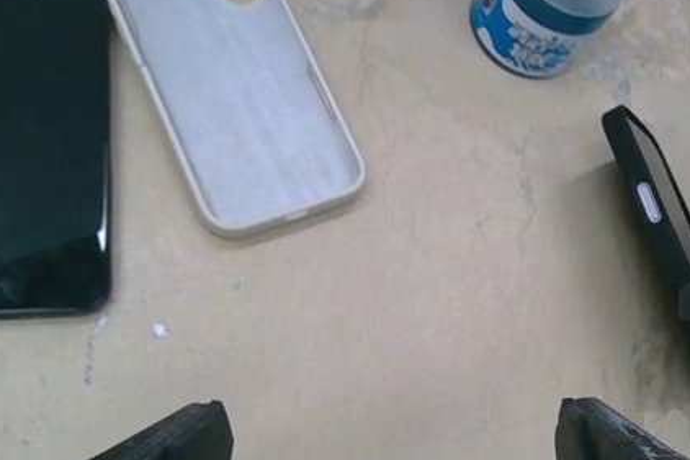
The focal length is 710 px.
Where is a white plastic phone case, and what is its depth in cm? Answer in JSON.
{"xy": [211, 35], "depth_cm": 32.0}
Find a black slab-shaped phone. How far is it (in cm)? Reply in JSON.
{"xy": [5, 130], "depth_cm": 27.2}
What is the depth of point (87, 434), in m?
0.256
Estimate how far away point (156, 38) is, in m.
0.311
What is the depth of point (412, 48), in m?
0.359
